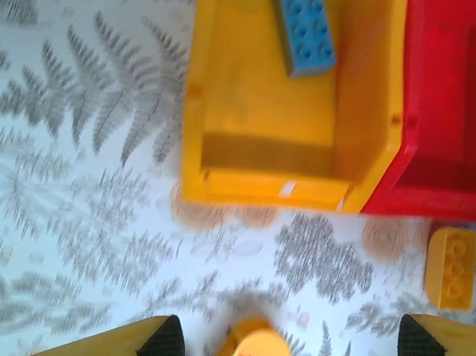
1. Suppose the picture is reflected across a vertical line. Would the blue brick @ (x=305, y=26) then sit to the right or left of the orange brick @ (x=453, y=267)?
right
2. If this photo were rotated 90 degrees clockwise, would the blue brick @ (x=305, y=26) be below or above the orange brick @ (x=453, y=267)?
above
